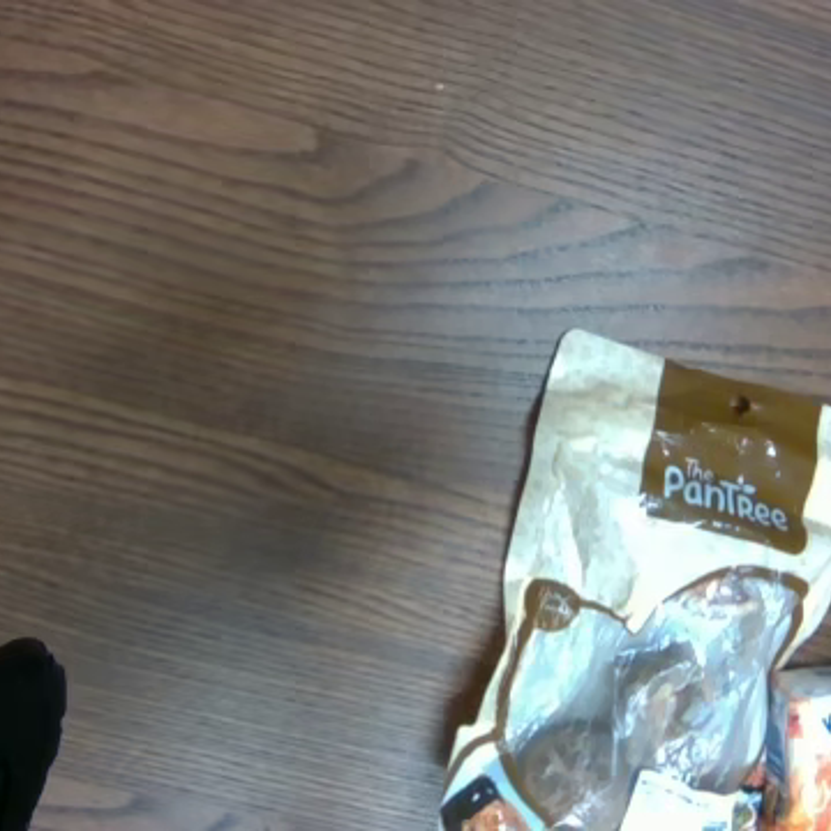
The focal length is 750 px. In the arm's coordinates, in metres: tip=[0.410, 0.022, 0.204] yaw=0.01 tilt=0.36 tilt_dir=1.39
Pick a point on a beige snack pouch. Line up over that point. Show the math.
Beige snack pouch: pixel (712, 492)
Going straight down, the gripper lands at: (407, 448)
Gap right in the picture ≈ 0.116 m
Gap up in the picture ≈ -0.013 m
Picture right, in the arm's axes = (cos(yaw), sin(yaw)) = (cos(0.01), sin(0.01)) = (1.000, 0.010)
Picture up, in the arm's axes = (-sin(yaw), cos(yaw)) = (-0.010, 1.000)
Move = gap right × picture right + gap up × picture up = 0.116 × (1.000, 0.010) + (-0.013) × (-0.010, 1.000) = (0.116, -0.012) m
Target = tip + move = (0.410, 0.022) + (0.116, -0.012) = (0.526, 0.010) m
Length of the move = √(0.116² + (-0.012)²) = 0.117 m
Already lined up (within 0.02 m)? 0.117 ≥ 0.02, so no
